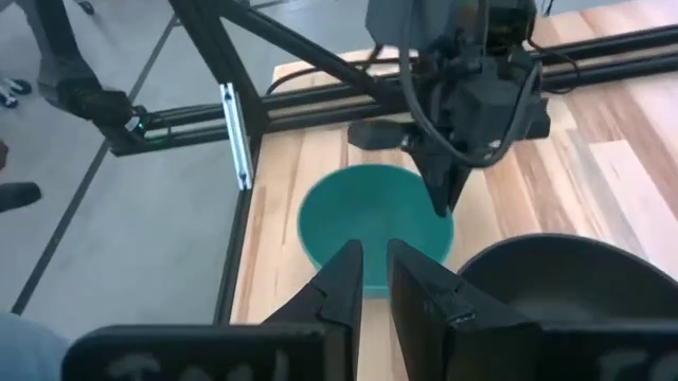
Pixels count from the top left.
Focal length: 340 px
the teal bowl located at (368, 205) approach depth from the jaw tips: 272 mm
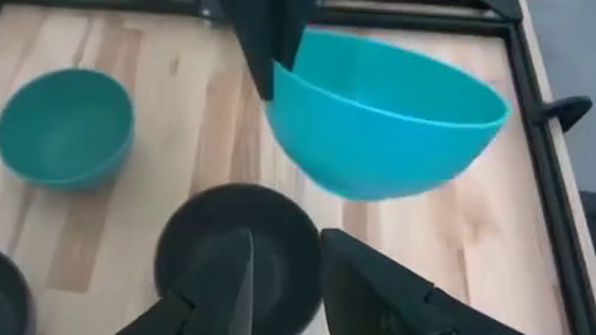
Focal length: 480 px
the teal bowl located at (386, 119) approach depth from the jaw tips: 129 mm
